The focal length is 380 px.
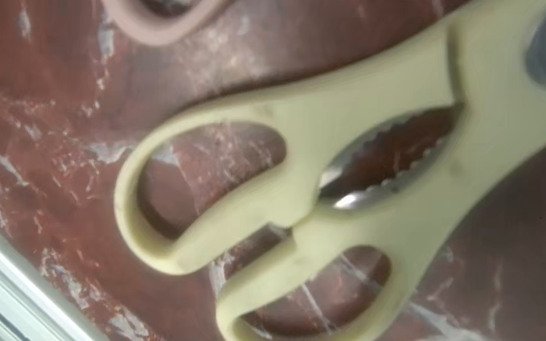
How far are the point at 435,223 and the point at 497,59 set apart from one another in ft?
0.109

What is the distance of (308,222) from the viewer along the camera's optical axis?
9.7cm

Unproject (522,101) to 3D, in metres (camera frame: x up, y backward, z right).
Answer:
(0.011, -0.075, 0.043)

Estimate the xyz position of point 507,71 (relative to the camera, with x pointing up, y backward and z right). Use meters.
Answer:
(0.016, -0.073, 0.039)

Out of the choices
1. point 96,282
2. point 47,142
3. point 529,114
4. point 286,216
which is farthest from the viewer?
point 96,282

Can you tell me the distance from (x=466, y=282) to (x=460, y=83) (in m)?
0.054

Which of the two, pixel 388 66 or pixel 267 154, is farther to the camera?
pixel 267 154

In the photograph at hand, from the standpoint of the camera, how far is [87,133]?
4.42 inches

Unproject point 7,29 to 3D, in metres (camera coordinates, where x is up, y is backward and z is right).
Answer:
(0.037, -0.102, -0.076)

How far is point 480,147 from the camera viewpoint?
0.080 metres

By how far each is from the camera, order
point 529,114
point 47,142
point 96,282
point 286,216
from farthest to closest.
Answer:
point 96,282
point 47,142
point 286,216
point 529,114

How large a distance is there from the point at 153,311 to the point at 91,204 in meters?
0.047

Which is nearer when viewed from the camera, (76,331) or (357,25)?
(357,25)

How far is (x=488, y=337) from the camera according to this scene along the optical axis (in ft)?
0.370

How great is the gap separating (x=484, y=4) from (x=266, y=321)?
0.339 ft

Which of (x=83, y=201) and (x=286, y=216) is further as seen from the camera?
(x=83, y=201)

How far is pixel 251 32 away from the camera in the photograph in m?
0.089

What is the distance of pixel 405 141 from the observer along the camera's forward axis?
0.306 ft

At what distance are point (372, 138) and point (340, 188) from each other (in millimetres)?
15

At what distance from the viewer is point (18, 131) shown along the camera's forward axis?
4.65 inches

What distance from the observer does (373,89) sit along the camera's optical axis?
0.080m

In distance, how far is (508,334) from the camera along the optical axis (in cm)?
11.1
